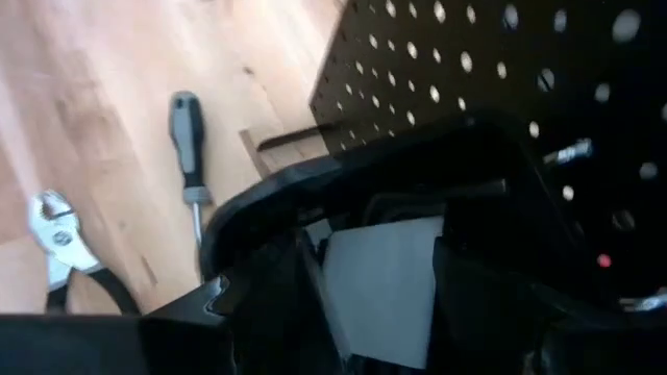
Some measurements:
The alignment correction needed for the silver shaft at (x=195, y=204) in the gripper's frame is 5.3 inches to the left and 2.5 inches down.
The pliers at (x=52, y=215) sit 10.6 inches from the camera.
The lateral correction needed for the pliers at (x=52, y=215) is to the left.
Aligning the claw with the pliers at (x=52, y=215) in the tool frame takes 9.5 inches to the left and 2.4 inches down.
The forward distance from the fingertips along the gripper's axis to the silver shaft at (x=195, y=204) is 7.0 inches.
